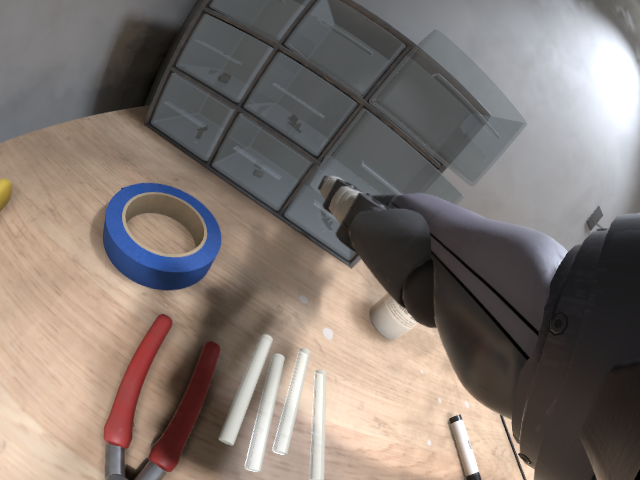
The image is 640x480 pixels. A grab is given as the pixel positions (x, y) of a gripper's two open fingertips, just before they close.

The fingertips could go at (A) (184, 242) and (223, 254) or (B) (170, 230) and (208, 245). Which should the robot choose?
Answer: A

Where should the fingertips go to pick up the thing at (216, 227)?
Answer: [[97, 212], [136, 227]]

